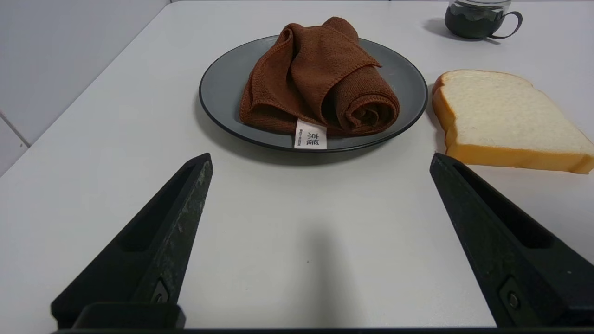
How far back from the lens is the plate located at <223, 88> in m? Number only. 0.307
Does the towel located at <320, 78> surpass 0.2 m in width? No
From the plate located at <223, 88>, how far is the towel located at <320, 78> in m? Number only. 0.106
